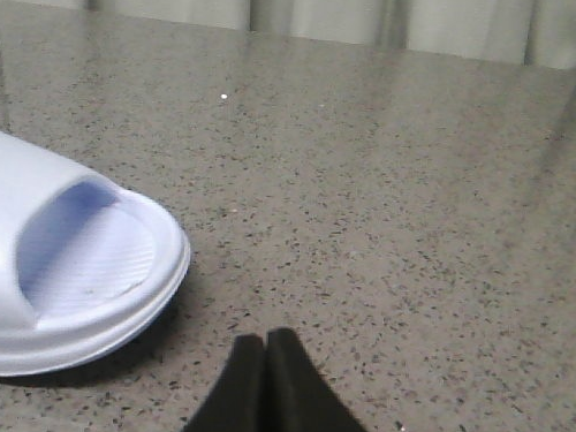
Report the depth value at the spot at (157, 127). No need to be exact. 35 centimeters.
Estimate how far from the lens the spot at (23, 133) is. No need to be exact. 33 centimeters.
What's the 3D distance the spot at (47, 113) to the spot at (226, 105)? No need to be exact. 12 centimeters.
